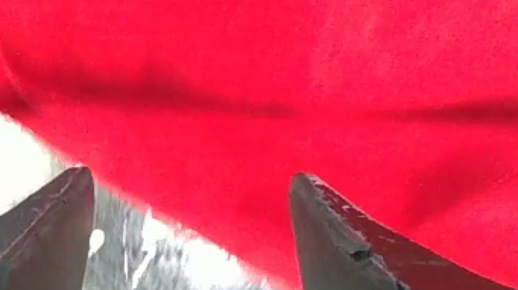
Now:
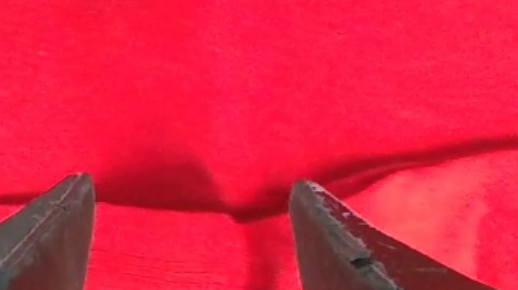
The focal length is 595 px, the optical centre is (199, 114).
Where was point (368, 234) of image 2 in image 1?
on the gripper
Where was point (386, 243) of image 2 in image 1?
on the gripper
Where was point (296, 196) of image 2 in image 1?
on the gripper
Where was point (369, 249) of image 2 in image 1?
on the gripper
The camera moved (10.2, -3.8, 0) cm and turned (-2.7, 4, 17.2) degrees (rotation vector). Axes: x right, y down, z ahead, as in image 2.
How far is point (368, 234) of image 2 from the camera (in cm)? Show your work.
In image 1: it moves with the camera, so can't triangulate
Depth by eye ≈ 10.2 cm
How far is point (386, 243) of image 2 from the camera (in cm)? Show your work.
In image 1: it moves with the camera, so can't triangulate
Depth by eye ≈ 9.8 cm
